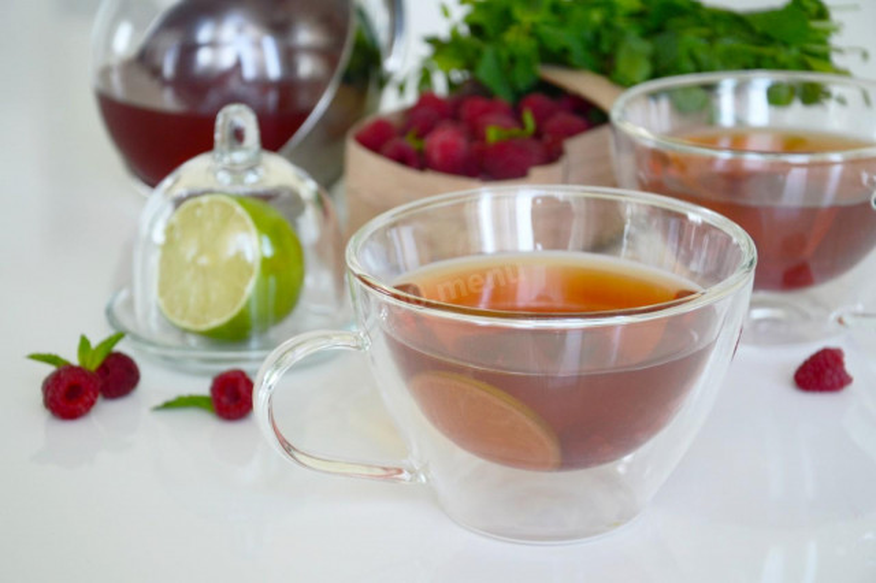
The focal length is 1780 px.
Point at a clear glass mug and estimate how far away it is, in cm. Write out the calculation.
Pixel: (534, 371)
Edges: (255, 408), (743, 314)
Size in the image = √((743 - 255)² + (408 - 314)²) = 497 px
Actual size ≈ 14.7 cm
Depth = focal length × actual size / size in the image = 1780 × 14.7 / 497 = 52.6 cm
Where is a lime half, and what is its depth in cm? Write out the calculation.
Pixel: (227, 267)
Edges: (158, 293), (297, 241)
Size in the image = √((297 - 158)² + (293 - 241)²) = 148 px
Actual size ≈ 5.3 cm
Depth = focal length × actual size / size in the image = 1780 × 5.3 / 148 = 63.7 cm
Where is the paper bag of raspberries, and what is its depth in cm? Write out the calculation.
Pixel: (472, 149)
Edges: (346, 166), (607, 130)
Size in the image = √((607 - 346)² + (166 - 130)²) = 263 px
Actual size ≈ 10.7 cm
Depth = focal length × actual size / size in the image = 1780 × 10.7 / 263 = 72.4 cm
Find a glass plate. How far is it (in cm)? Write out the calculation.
Pixel: (196, 345)
Edges: (108, 320), (322, 359)
Size in the image = √((322 - 108)² + (359 - 320)²) = 218 px
Actual size ≈ 7.7 cm
Depth = focal length × actual size / size in the image = 1780 × 7.7 / 218 = 62.9 cm
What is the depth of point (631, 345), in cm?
49.9
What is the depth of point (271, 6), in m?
0.753
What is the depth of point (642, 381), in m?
0.507
